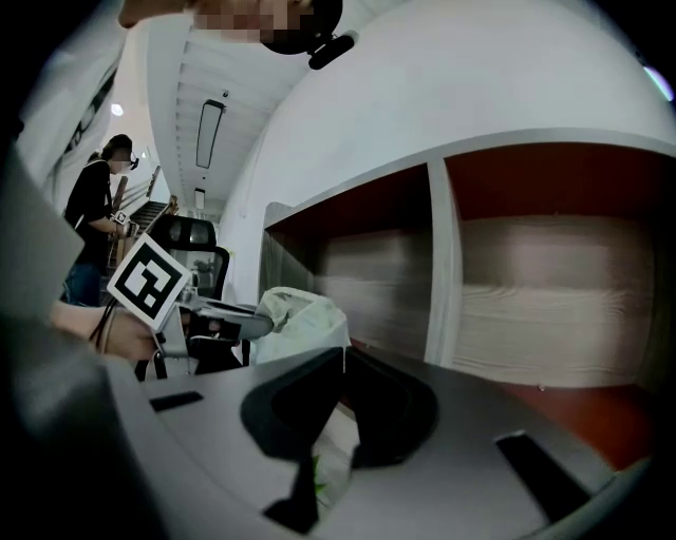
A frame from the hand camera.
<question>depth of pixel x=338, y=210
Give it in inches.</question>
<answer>7.5</answer>
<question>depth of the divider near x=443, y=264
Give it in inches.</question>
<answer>3.1</answer>
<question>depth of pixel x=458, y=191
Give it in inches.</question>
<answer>4.4</answer>
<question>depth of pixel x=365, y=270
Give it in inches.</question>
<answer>11.2</answer>
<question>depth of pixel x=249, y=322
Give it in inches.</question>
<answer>6.6</answer>
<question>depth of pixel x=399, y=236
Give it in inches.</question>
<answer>9.5</answer>
